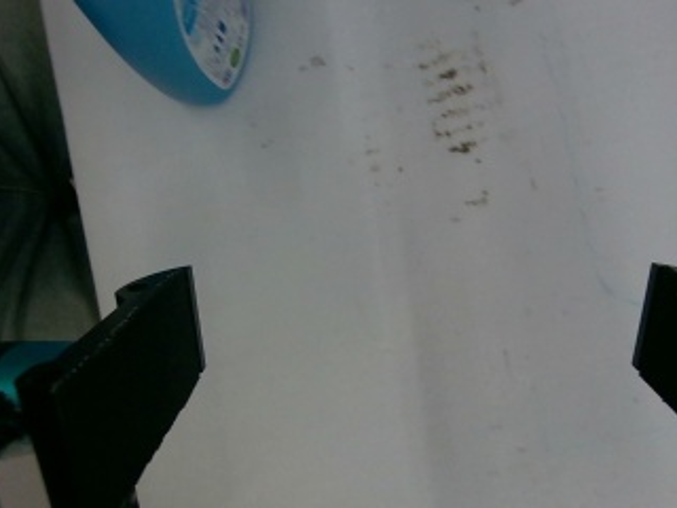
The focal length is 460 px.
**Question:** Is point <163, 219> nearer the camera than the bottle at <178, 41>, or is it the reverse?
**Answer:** the bottle at <178, 41>

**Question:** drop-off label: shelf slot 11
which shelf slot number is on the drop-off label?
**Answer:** the label says shelf slot 11.

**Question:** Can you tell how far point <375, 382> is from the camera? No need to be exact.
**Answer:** about 28cm

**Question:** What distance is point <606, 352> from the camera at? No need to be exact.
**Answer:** about 26cm

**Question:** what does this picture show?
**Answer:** a wrist camera view of two black gripper fingers over a scuffed white surface, with part of a blue object with a label at the top left.

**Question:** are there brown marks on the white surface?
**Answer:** yes, there are some brown marks on it.

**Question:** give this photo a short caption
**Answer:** gripper over a stained white surface

